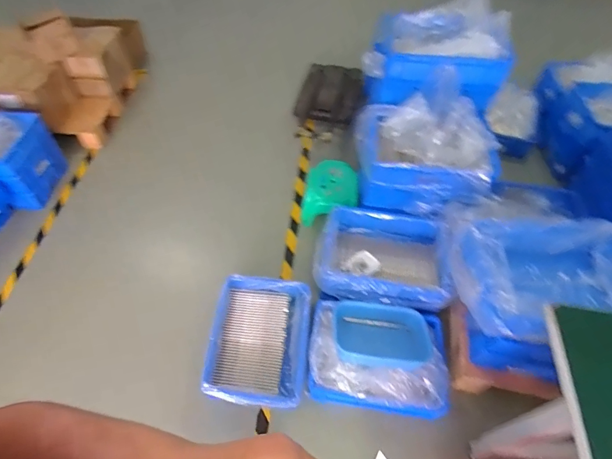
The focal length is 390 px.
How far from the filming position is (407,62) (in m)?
1.284

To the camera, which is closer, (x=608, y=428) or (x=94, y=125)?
(x=608, y=428)

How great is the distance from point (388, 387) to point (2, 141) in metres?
1.419

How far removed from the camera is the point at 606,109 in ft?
5.327

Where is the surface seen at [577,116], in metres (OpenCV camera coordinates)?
(1.020, -0.428, 1.587)

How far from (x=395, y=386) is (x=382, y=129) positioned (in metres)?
0.825

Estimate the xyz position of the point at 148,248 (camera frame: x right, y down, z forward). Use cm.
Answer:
(-72.6, 8.8, 172.7)

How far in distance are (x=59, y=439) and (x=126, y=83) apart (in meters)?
1.760

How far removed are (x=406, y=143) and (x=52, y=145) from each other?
128.4cm

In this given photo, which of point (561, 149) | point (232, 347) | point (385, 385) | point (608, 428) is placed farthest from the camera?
point (561, 149)

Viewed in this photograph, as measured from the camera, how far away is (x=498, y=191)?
5.245 ft

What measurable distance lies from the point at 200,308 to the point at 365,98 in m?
1.201

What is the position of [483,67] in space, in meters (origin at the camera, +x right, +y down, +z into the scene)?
(0.529, -0.487, 1.235)

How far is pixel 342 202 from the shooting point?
1.545 meters

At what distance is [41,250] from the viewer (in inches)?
59.80

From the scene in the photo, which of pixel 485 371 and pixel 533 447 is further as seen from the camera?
pixel 485 371

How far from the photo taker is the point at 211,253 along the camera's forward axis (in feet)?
5.946

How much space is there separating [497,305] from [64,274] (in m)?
1.613

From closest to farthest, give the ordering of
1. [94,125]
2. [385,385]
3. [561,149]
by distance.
[385,385] < [94,125] < [561,149]

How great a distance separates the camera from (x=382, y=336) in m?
1.236

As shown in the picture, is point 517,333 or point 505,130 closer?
point 517,333

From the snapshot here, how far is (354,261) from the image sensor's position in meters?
1.357

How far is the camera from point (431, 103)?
1.321 metres
